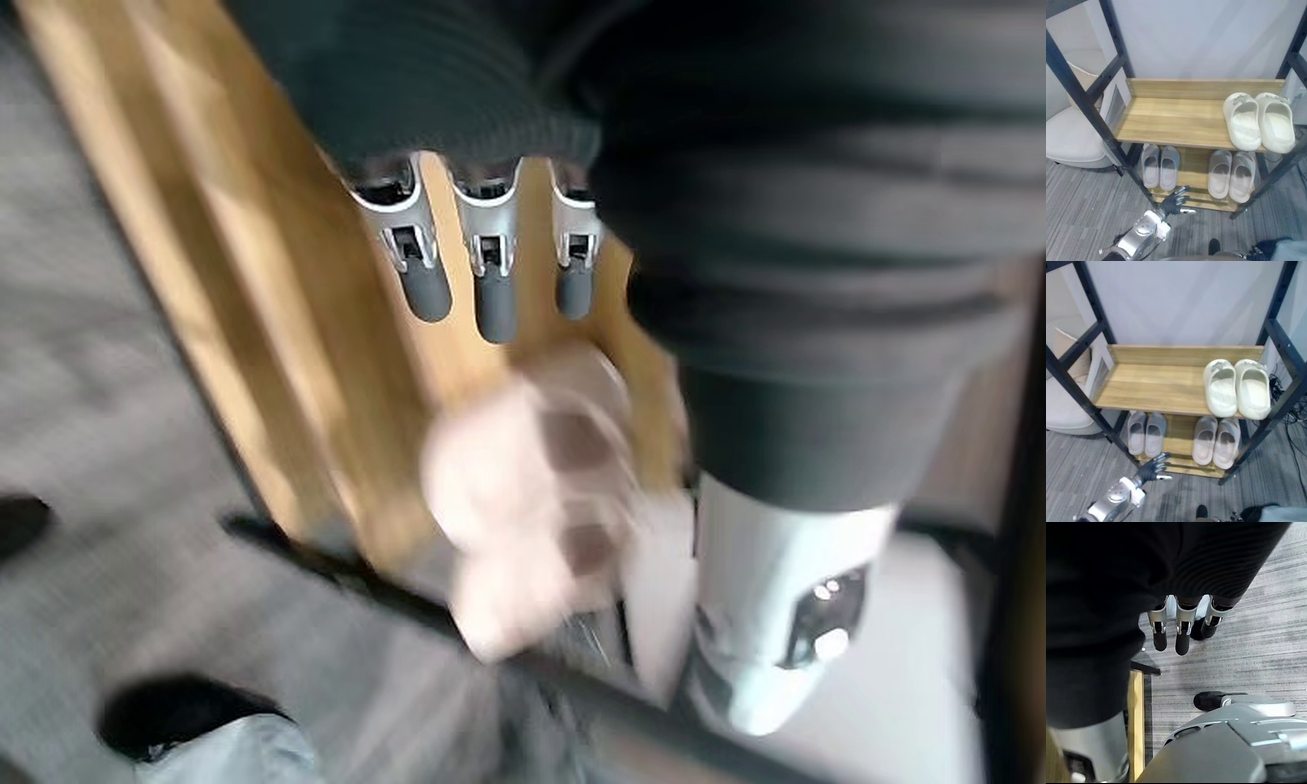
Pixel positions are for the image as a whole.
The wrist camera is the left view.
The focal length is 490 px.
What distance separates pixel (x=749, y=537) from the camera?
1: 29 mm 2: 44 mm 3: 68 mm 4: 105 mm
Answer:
3
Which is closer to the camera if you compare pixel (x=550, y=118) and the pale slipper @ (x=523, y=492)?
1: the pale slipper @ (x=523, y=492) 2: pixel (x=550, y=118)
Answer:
2
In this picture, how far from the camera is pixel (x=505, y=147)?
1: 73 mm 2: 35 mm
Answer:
1
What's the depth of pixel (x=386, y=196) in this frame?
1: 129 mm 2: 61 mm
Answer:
1
